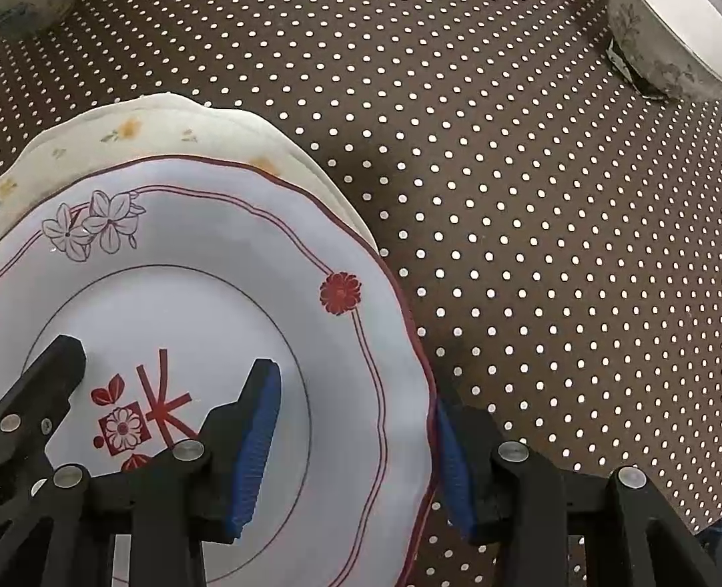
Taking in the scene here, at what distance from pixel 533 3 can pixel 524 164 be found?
0.148 m

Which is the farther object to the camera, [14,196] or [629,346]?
[629,346]

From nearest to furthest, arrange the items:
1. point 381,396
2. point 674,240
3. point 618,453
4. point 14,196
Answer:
point 381,396 < point 14,196 < point 618,453 < point 674,240

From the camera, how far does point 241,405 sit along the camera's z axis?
95 millimetres

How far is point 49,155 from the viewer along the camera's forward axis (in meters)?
0.129

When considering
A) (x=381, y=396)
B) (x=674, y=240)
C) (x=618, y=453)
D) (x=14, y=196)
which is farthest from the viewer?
(x=674, y=240)

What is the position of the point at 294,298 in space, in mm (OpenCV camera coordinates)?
(-20, 1, 122)

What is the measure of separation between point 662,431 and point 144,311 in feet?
0.846

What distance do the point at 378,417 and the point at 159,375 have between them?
0.246 ft

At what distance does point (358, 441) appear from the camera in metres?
0.104

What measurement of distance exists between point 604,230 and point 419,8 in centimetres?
17.1

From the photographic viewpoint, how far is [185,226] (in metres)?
0.128

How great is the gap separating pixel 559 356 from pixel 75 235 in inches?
8.28

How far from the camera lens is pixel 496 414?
170 mm

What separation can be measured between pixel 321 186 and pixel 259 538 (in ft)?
0.385

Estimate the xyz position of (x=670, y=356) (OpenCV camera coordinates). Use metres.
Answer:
(0.175, 0.039, 0.183)

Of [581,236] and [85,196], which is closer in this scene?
[85,196]

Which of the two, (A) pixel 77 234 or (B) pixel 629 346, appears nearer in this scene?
(A) pixel 77 234

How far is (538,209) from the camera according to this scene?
0.619ft

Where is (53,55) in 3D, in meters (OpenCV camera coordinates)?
(-0.204, -0.155, 0.182)

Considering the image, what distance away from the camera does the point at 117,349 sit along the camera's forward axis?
0.413 feet

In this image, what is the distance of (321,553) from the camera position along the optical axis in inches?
3.83

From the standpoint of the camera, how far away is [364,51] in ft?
0.645
